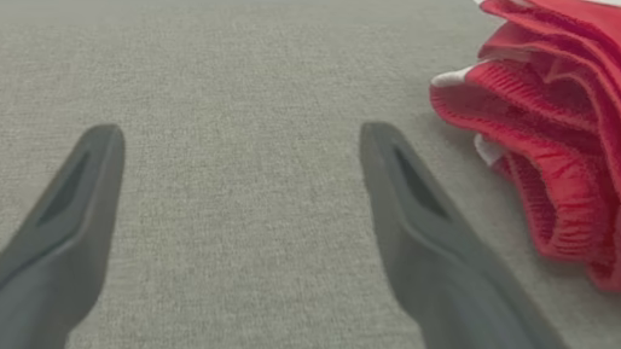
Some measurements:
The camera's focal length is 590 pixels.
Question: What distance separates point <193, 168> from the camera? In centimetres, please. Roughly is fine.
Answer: 25 cm

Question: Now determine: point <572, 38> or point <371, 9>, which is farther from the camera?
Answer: point <371, 9>

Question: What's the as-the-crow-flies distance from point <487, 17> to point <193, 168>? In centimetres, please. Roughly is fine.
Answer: 25 cm

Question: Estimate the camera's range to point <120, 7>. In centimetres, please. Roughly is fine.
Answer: 39 cm

